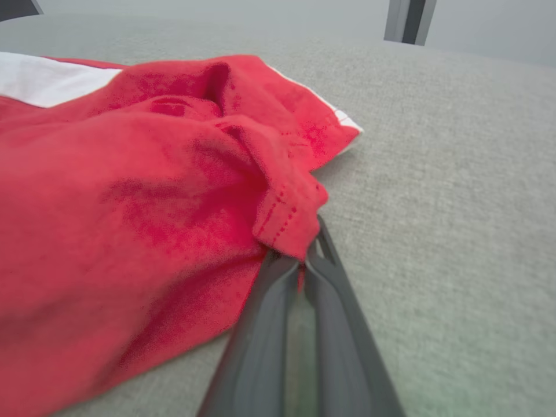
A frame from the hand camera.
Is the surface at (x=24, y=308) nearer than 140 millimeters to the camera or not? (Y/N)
Y

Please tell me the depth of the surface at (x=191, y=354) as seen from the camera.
90 millimeters

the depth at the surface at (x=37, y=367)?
81 millimeters

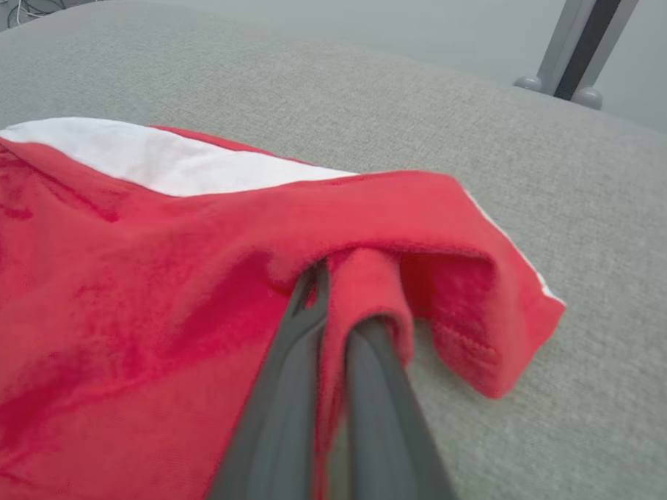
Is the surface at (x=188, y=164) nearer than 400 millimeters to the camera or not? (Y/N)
Y

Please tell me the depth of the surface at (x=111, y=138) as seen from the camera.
207 millimeters

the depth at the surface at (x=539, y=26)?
526 millimeters

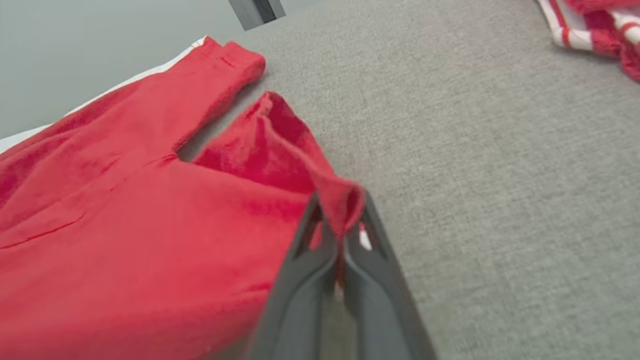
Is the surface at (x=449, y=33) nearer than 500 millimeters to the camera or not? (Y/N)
Y

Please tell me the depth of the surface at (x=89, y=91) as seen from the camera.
807 millimeters

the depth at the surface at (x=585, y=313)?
117 millimeters

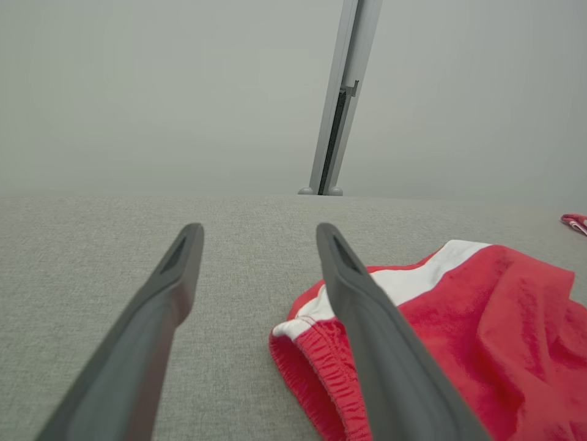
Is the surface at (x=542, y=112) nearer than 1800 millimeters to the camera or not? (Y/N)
Y

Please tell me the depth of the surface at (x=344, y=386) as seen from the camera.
162 millimeters

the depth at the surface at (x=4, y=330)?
179 millimeters

